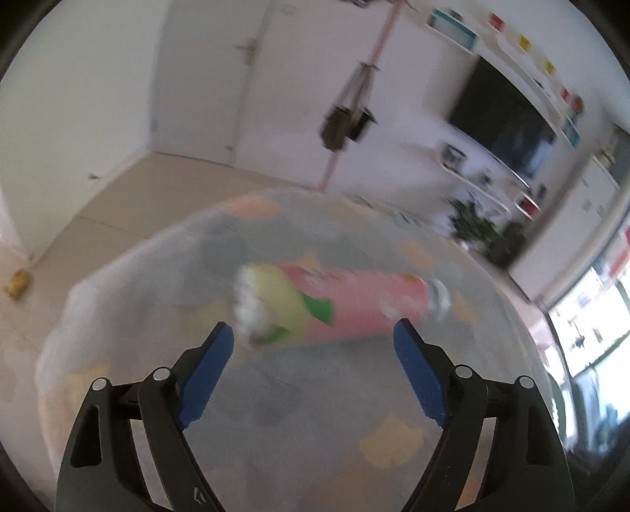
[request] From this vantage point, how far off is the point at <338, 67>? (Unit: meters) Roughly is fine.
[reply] 1.11 meters
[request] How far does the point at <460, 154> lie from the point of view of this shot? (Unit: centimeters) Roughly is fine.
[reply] 142 centimeters
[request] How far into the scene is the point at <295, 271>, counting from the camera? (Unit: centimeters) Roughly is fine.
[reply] 13 centimeters
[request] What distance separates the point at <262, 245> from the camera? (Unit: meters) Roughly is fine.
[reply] 0.20 meters
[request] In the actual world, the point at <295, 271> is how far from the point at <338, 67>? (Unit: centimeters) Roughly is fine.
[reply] 153 centimeters
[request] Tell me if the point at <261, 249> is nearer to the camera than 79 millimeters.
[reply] no
